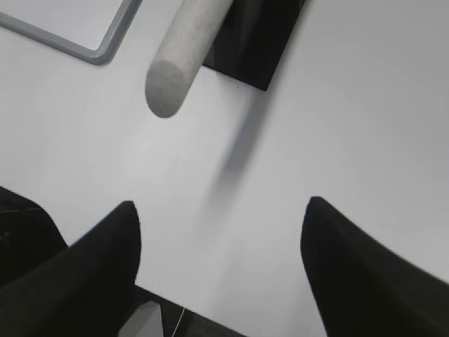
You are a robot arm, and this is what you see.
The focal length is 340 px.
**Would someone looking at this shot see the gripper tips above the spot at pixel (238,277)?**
yes

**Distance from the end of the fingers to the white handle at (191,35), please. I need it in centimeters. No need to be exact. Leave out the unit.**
8

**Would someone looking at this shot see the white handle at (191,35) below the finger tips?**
no

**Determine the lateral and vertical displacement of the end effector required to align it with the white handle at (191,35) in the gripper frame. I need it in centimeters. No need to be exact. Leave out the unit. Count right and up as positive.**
-1, 6

